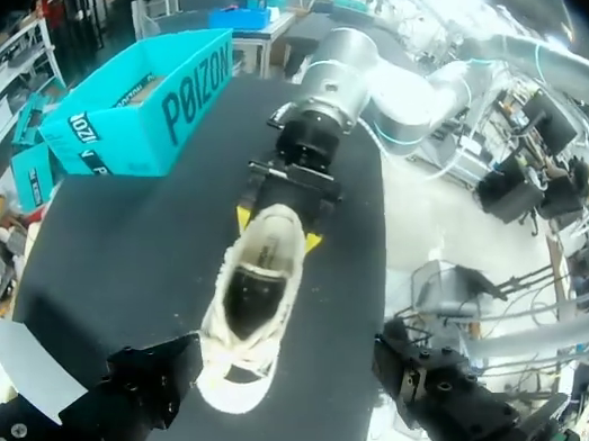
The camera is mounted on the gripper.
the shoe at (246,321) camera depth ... 0.230 m
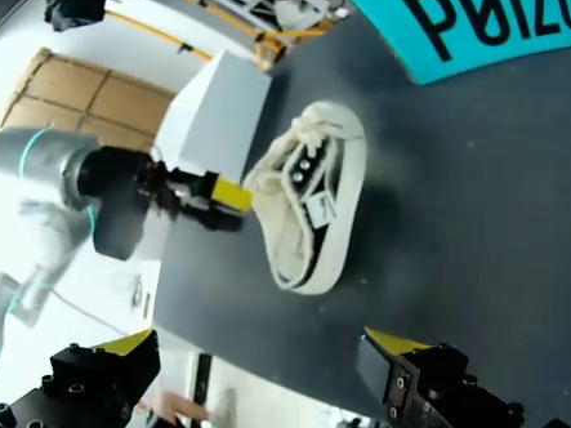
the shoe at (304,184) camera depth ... 0.280 m
